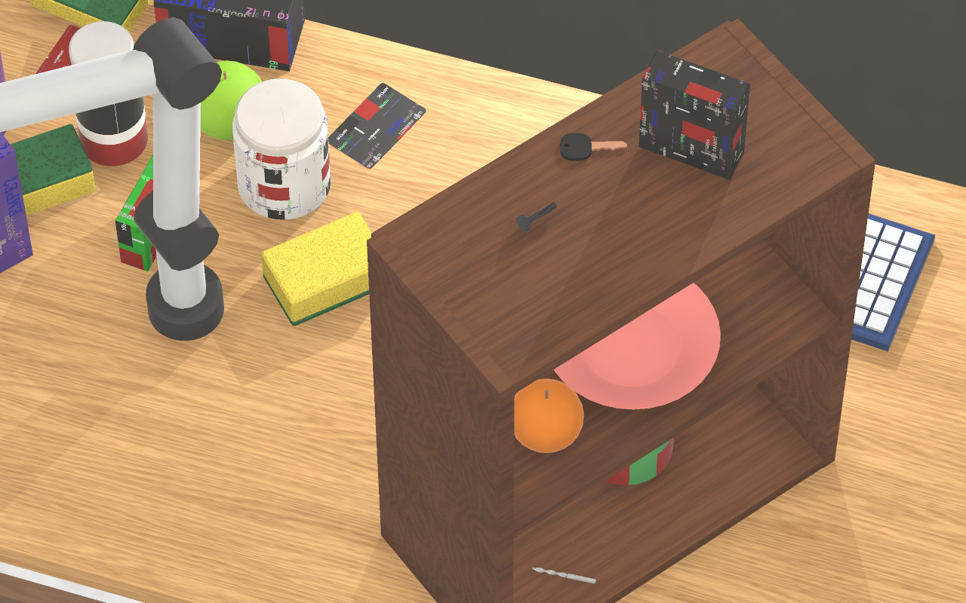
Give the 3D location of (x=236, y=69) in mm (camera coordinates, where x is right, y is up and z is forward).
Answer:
(-227, 214, 3671)

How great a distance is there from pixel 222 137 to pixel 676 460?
53.6 centimetres

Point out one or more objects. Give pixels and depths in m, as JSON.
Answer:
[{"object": "key", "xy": [584, 146], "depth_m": 3.137}]

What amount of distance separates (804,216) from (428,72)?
1.958 feet

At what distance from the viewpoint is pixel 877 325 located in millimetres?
3571

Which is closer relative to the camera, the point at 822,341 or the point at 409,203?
the point at 822,341

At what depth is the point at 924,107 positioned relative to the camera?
4103mm

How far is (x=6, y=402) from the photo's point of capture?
139.73 inches

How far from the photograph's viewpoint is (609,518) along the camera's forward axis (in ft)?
11.37

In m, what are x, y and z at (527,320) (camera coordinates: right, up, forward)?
(0.034, -0.015, 3.051)

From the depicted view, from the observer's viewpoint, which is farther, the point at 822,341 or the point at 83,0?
the point at 83,0

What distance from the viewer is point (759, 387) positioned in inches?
139.15

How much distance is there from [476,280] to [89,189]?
2.296ft

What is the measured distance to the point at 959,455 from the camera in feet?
11.53

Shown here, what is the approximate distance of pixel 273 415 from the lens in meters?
3.54

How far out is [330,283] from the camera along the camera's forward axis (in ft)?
11.72

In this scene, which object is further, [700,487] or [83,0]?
[83,0]

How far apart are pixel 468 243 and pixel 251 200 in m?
0.59
